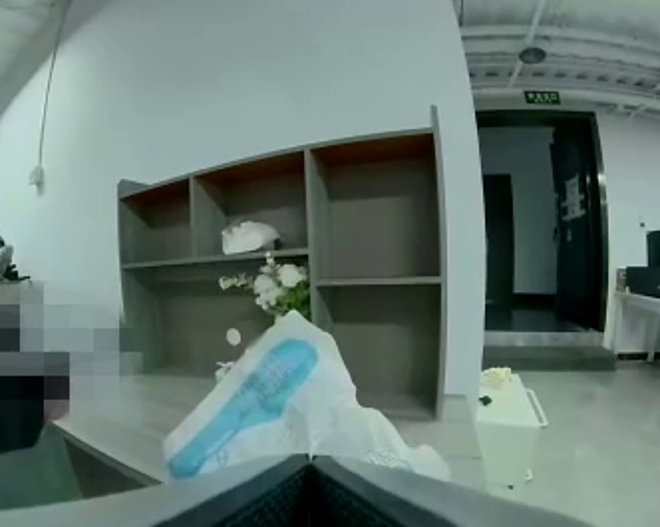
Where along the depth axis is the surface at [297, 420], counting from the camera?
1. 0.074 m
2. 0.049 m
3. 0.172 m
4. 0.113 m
4. 0.113 m
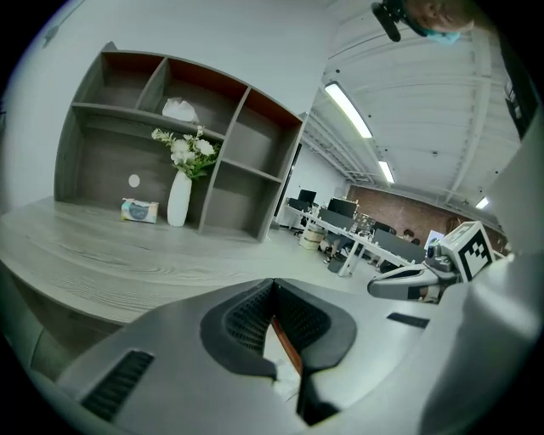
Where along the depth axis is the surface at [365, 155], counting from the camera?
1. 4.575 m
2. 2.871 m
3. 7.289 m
2. 2.871 m
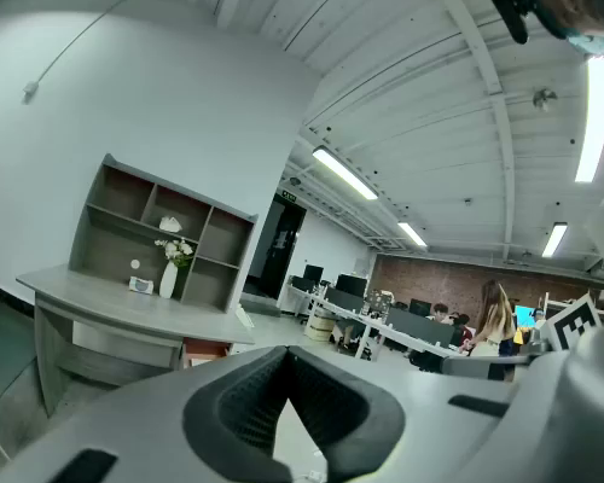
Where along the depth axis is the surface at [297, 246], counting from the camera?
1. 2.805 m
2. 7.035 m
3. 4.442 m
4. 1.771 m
3. 4.442 m
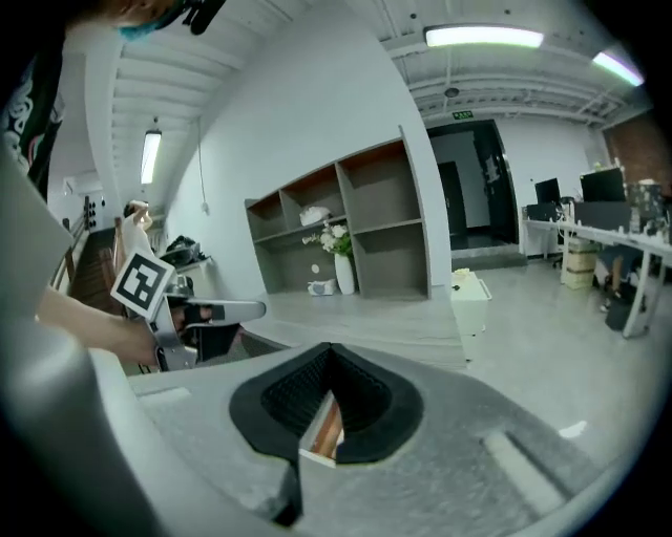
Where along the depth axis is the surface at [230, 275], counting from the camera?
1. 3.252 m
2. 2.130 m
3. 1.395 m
3. 1.395 m
